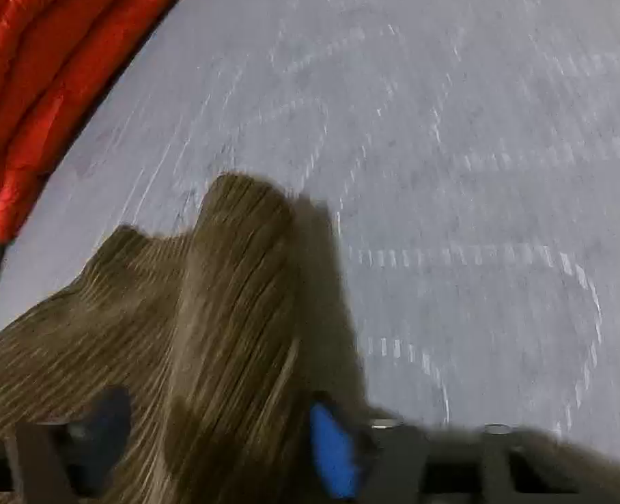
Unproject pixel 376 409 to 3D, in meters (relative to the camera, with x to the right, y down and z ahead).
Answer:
(0.024, 0.054, 0.171)

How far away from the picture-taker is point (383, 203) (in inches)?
8.03

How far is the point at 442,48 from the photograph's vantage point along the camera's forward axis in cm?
20.8

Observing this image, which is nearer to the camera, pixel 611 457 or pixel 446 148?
pixel 611 457

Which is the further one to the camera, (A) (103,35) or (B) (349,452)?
(A) (103,35)

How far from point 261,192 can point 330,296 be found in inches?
1.99

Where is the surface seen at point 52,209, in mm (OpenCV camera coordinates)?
(-346, -63, 631)

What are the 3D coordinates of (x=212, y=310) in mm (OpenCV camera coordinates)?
(-30, 18, 155)

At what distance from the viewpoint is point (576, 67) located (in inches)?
6.12

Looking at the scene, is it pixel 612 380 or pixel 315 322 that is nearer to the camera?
pixel 612 380

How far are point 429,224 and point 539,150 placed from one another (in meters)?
0.05

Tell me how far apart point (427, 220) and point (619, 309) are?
0.08m

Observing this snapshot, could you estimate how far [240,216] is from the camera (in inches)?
7.02

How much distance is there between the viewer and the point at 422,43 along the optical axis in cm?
21.8

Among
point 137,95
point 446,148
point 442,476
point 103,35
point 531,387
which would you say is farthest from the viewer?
point 103,35

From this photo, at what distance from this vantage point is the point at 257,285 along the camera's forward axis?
0.16m

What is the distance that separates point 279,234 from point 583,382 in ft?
0.36

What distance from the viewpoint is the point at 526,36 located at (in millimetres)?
176

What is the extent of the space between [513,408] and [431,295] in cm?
5.1

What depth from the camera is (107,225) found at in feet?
1.41

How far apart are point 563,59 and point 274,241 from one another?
0.13 meters

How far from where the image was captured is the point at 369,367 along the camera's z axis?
18.0 centimetres

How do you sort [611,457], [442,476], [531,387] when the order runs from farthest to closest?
[531,387] → [611,457] → [442,476]
